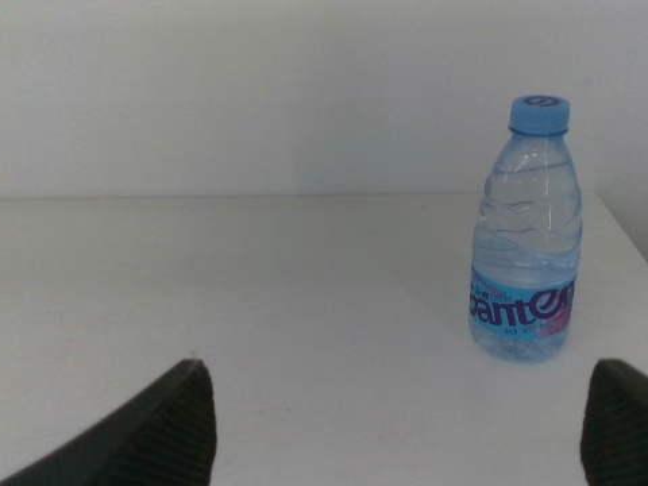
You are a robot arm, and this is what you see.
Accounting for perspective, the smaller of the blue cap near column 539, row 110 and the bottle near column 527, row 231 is the blue cap.
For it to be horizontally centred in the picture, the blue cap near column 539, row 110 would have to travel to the left.
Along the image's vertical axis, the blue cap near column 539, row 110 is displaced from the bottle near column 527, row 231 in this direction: up.
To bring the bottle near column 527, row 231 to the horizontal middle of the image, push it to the left.
